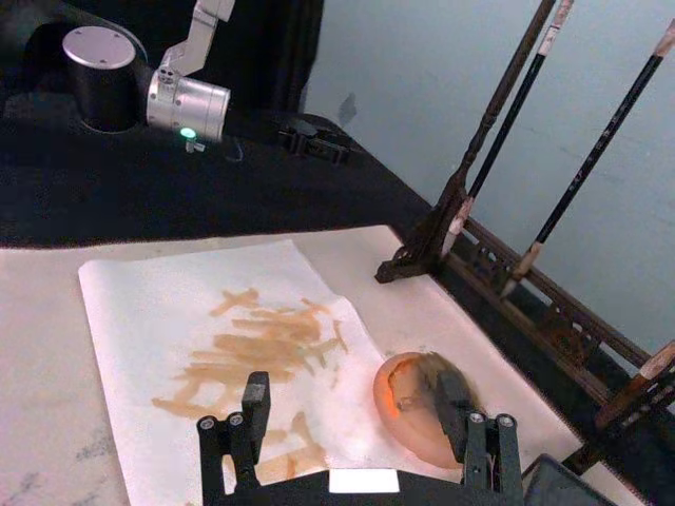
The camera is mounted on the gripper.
How far into the scene is point [601, 305], counting from the camera?
=> Its depth is about 48.3 centimetres.
What is the depth value of point [160, 420]?
=> It's about 28.8 centimetres away.
How far off is point [131, 337] from whoever took this picture?
=> Around 33.8 centimetres.
Estimate the distance from the camera to point [297, 420].
=> Depth: 31.6 centimetres.
Not the pixel distance, the real one: how far is point [297, 420] from point [601, 305]?
=> Close to 38.6 centimetres.
Figure out whether point [288, 327] or point [437, 140] is nearer the camera.
=> Point [288, 327].
How far is point [526, 454] from where the picture was taken?
=> Estimated at 34.3 centimetres.
